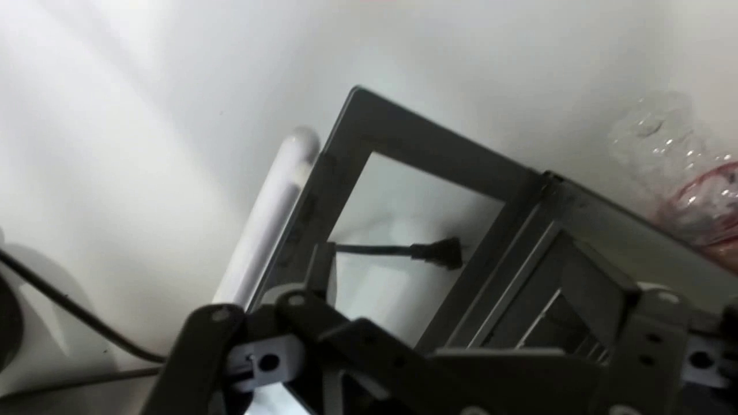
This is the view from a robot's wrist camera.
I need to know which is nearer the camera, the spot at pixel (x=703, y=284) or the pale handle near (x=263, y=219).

The spot at pixel (x=703, y=284).

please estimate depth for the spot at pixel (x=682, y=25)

Around 285 millimetres.

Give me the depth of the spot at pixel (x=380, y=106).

Around 210 millimetres.

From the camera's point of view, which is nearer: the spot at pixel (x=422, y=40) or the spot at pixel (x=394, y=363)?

The spot at pixel (x=394, y=363).

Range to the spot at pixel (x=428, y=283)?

Around 357 millimetres.

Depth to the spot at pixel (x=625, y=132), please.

Around 306 millimetres.

